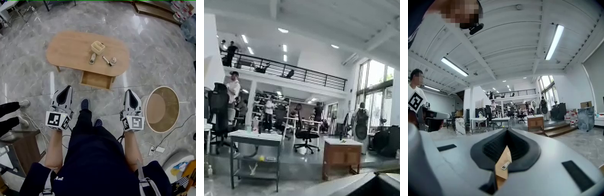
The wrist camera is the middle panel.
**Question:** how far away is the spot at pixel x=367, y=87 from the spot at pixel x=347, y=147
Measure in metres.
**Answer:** Around 4.58 metres.

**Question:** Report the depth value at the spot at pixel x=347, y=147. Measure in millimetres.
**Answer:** Around 2218 millimetres.

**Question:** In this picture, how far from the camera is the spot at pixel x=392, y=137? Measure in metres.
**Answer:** Around 3.02 metres.

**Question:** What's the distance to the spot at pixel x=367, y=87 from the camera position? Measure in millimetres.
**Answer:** Around 5970 millimetres.

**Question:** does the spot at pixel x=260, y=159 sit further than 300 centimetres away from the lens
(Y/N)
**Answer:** N.

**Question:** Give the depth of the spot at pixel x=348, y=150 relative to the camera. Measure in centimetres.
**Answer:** Around 221 centimetres.

